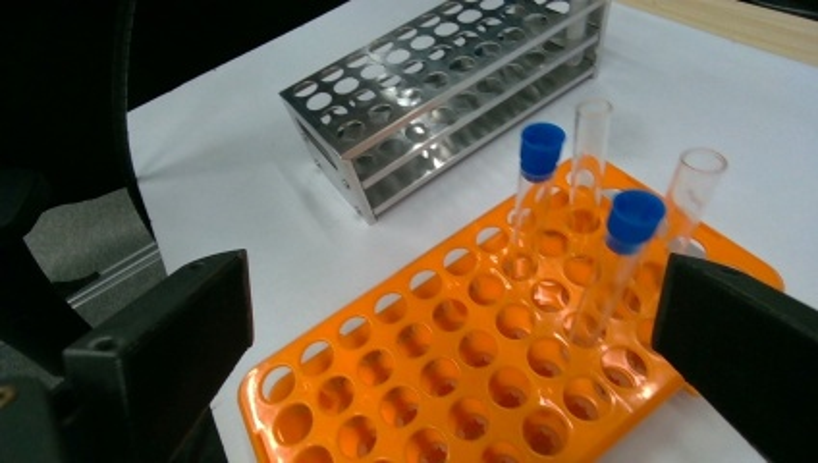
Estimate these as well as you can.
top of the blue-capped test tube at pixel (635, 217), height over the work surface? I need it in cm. Its top is 12.8 cm up.
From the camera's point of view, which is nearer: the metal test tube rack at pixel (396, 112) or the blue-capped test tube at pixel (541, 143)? The blue-capped test tube, it seems.
